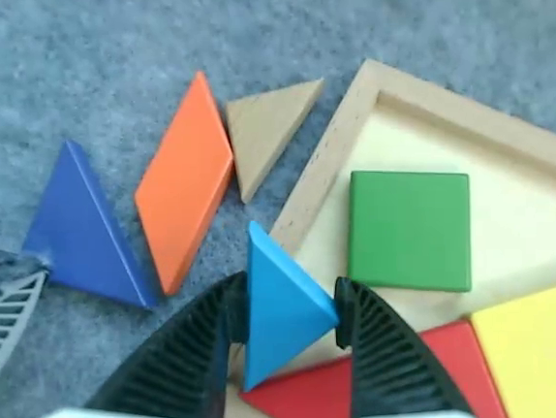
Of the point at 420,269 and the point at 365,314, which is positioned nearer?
the point at 365,314

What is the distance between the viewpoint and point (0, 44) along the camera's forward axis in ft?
0.58

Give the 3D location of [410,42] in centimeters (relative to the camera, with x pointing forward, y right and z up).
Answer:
(15.1, 4.6, 5.8)

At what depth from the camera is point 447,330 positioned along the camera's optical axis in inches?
4.77

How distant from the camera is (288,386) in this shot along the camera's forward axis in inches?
4.93

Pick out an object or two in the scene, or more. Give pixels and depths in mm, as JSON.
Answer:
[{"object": "wooden tray", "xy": [322, 162], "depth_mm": 138}, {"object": "green square", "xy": [408, 230], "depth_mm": 129}, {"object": "grey carpet", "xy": [125, 31], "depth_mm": 170}, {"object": "orange parallelogram", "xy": [183, 197], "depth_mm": 142}, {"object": "yellow triangle", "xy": [550, 360], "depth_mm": 115}, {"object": "dark blue triangle", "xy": [77, 230], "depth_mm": 145}]

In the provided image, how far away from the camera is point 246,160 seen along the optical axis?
0.465ft

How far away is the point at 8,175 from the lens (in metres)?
0.17

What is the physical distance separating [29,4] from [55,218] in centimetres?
9.6

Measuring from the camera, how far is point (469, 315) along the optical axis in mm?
122

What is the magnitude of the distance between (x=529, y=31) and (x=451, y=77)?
0.102 feet

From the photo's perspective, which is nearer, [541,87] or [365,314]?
[365,314]

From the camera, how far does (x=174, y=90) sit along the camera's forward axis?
16.1 cm

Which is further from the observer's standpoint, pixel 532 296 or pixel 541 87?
pixel 541 87

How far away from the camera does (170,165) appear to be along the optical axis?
0.477 feet

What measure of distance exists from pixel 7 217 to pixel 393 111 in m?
0.14

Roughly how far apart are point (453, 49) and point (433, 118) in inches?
1.21

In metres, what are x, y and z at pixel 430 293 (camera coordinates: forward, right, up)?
(0.130, 0.046, -0.025)
